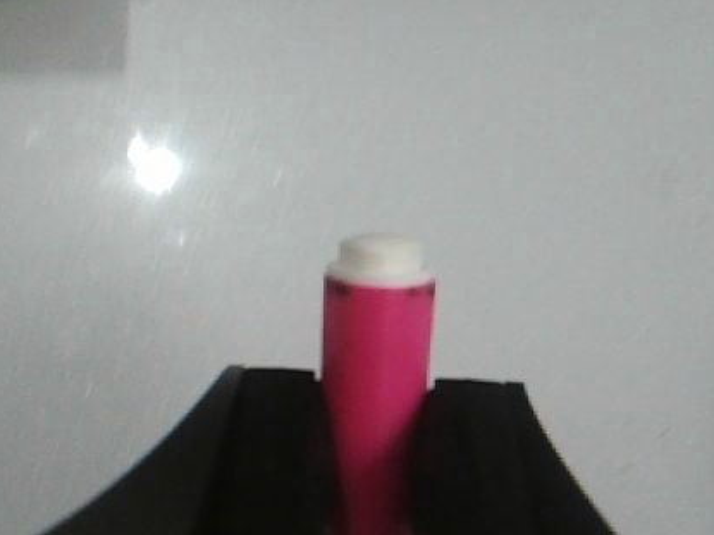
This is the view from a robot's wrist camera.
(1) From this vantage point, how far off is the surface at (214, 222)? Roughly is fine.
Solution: About 29cm
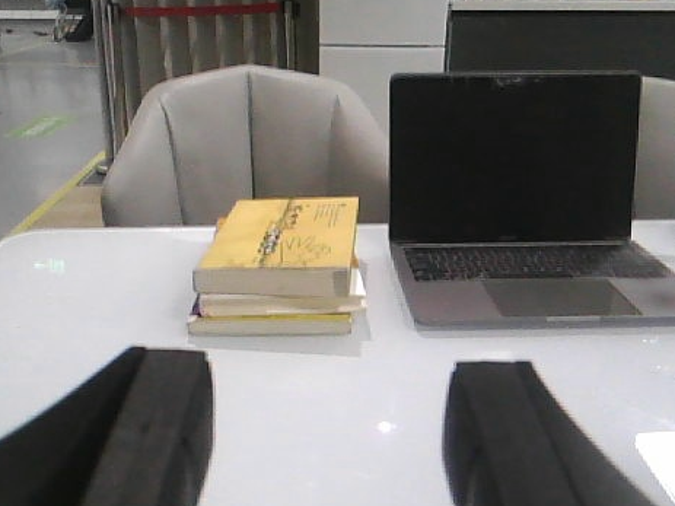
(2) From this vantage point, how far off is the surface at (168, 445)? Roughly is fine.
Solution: About 9cm
